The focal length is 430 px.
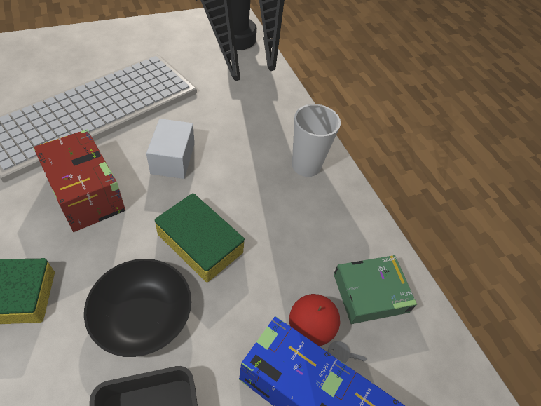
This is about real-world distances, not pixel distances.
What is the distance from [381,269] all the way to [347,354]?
12.4 centimetres

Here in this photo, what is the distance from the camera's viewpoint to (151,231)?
0.626 metres

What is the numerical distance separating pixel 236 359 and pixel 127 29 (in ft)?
2.403

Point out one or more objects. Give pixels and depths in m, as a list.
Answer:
- key [343,352]: 0.544 m
- bowl [137,308]: 0.551 m
- box [171,149]: 0.659 m
- keyboard [84,111]: 0.735 m

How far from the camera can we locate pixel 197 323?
0.551 metres

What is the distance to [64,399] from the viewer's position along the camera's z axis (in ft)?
1.590

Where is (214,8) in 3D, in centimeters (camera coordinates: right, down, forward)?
(-5.6, -19.5, 43.1)

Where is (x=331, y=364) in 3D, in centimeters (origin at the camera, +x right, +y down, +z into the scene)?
(6.6, 17.6, 46.7)

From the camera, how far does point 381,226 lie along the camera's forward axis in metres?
0.671

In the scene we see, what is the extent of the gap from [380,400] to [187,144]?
0.448 meters

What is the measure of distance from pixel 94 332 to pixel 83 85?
468 millimetres

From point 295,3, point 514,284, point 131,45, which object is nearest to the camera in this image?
point 131,45

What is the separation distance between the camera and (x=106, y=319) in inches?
21.07

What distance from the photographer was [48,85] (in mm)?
790

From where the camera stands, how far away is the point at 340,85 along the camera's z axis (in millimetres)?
2011

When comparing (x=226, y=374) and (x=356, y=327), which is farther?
(x=356, y=327)

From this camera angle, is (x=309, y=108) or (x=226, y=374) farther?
(x=309, y=108)

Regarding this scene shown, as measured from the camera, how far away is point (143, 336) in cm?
53.0
